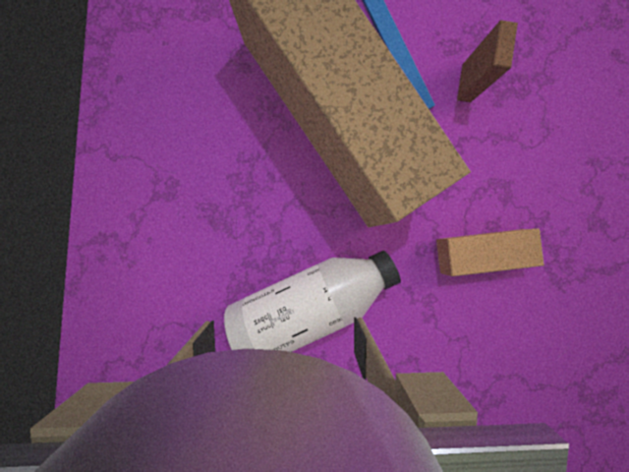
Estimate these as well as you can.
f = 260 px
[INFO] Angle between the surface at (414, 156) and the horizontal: 0°
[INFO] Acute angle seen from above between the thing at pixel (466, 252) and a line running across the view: 7°
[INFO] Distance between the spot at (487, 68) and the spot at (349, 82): 125 millimetres
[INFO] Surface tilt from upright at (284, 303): 59°
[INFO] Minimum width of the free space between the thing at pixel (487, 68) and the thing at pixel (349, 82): 81 millimetres
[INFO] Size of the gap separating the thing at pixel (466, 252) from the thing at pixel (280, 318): 48 millimetres
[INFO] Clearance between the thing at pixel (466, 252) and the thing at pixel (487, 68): 123 millimetres
